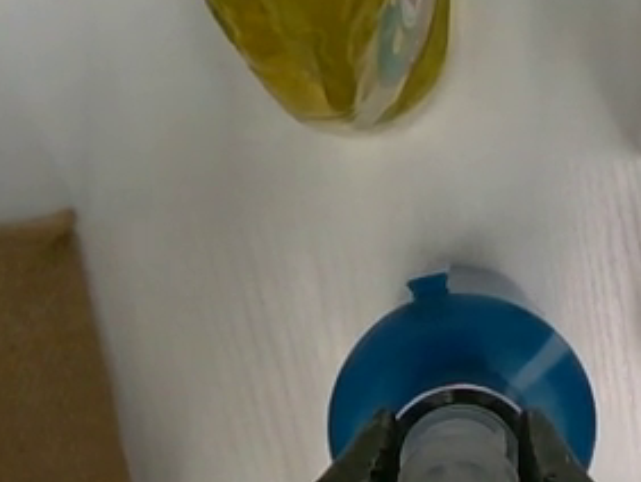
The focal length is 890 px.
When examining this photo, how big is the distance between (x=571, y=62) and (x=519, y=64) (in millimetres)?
18

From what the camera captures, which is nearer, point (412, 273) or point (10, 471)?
point (10, 471)

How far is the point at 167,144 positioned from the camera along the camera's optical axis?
1.070 ft

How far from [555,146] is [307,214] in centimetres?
9.0

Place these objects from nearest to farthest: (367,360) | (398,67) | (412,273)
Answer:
(367,360) → (398,67) → (412,273)

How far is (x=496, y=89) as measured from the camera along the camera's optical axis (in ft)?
1.008

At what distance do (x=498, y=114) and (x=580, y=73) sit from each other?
0.104 ft

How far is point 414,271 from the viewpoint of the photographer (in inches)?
12.37

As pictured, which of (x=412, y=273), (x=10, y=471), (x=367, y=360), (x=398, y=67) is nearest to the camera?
(x=367, y=360)

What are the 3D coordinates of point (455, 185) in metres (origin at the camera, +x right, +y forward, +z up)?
(0.047, 0.311, 0.019)

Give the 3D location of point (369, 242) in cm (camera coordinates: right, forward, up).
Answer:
(1.8, 31.6, -0.1)

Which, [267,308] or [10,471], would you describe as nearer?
[10,471]

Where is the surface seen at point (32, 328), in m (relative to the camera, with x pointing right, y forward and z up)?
(-0.092, 0.308, -0.029)

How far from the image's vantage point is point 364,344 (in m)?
0.180

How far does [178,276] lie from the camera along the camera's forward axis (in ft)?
1.073

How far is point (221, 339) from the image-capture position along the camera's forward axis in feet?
1.067

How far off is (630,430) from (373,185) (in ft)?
0.416

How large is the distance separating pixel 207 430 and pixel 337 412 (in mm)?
156

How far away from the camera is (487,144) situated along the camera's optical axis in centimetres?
30.8

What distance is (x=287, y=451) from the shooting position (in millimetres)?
323

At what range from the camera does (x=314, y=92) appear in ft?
0.677

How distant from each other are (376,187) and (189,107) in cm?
7.0

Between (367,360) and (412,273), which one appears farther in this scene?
(412,273)
